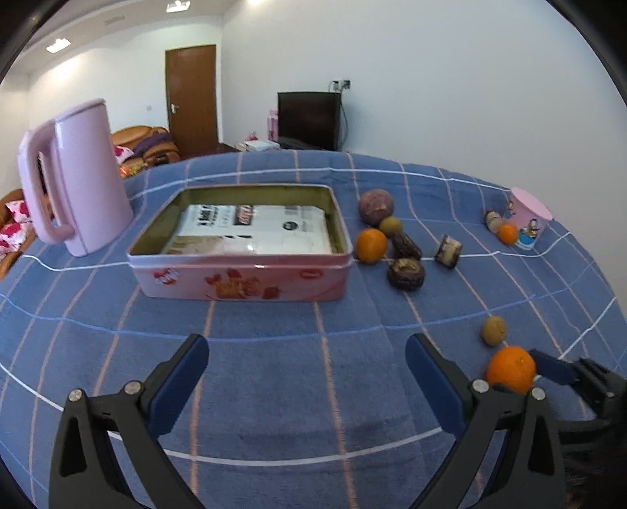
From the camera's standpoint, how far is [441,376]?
0.231 feet

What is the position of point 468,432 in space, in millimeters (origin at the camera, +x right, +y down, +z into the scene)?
(43, 44, 42)

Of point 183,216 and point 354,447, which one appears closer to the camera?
point 354,447

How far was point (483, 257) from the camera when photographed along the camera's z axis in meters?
0.268

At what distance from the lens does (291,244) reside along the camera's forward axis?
0.267 meters

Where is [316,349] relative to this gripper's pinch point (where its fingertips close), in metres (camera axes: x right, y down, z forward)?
(0.007, 0.024, 0.037)

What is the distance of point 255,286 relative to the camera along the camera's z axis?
7.54 inches

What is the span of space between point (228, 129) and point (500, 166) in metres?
3.776

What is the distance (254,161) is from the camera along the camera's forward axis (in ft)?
1.127

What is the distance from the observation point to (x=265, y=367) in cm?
15.3

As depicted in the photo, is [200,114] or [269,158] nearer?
[269,158]

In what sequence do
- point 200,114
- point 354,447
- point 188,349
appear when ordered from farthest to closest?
1. point 200,114
2. point 354,447
3. point 188,349

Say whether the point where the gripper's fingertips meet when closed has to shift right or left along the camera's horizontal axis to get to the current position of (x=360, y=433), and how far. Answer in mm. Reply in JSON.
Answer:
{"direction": "right", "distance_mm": 33}

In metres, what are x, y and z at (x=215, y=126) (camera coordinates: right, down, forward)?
(-1.598, -2.479, 3.444)

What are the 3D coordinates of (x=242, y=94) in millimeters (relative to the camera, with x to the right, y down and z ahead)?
(-857, -2330, 2512)

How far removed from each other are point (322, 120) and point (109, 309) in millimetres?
1656

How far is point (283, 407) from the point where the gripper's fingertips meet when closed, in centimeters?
5.4

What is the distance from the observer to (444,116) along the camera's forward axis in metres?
0.883

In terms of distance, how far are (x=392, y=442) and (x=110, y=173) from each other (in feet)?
1.440

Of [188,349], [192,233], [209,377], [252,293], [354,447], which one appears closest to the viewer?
[188,349]

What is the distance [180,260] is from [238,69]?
3.630m

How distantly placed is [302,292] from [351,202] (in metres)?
0.199

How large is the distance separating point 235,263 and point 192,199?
0.577 feet

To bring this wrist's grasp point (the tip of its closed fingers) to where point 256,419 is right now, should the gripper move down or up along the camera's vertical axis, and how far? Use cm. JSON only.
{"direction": "down", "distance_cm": 5.8}

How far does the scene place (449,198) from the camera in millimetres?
357

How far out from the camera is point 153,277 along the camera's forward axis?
0.179 meters

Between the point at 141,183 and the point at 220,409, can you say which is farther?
the point at 141,183
